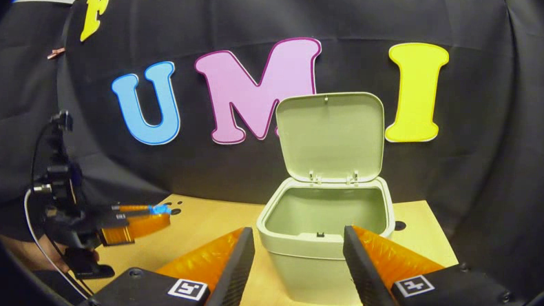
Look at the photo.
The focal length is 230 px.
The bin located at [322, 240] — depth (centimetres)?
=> 25
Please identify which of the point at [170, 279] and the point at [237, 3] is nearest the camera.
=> point at [170, 279]
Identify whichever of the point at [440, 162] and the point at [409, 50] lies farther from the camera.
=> point at [440, 162]
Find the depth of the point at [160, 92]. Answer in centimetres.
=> 59
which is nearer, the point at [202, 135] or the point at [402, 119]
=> point at [402, 119]
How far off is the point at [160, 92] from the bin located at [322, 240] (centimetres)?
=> 62
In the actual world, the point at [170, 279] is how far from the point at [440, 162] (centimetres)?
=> 67
